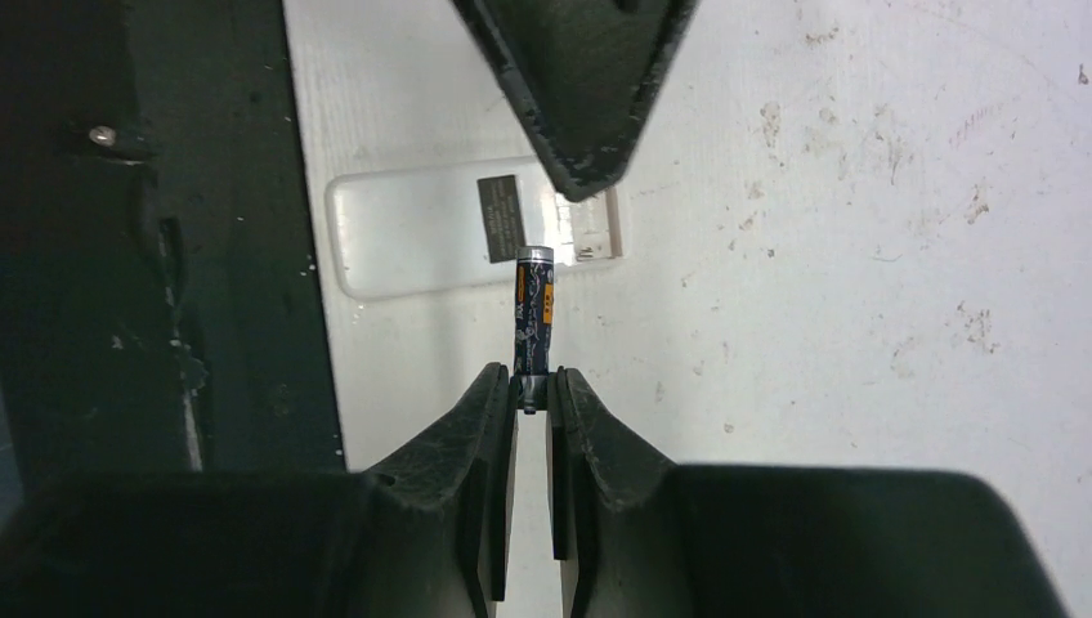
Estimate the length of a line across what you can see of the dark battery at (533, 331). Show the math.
Physical span ≈ 4.0 cm
Edges: (532, 411), (535, 247)
Apparent span = sqrt((535 - 532)^2 + (411 - 247)^2) = 164 px
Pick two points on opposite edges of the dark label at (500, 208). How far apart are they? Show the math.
Physical span ≈ 3.7 cm
Edges: (496, 176), (508, 260)
Apparent span = sqrt((508 - 496)^2 + (260 - 176)^2) = 85 px
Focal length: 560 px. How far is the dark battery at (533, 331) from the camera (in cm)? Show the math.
Depth = focal length * physical span / apparent span = 560 * 4.0 / 164 = 13.7 cm
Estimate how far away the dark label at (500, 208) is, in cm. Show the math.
Depth = focal length * physical span / apparent span = 560 * 3.7 / 85 = 24.4 cm
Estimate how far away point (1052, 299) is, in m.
0.323
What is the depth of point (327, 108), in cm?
24.5
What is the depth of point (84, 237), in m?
0.232
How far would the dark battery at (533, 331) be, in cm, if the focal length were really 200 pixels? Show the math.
Depth = focal length * physical span / apparent span = 200 * 4.0 / 164 = 4.9 cm
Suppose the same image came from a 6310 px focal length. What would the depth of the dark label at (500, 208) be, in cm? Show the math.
Depth = focal length * physical span / apparent span = 6310 * 3.7 / 85 = 274.7 cm
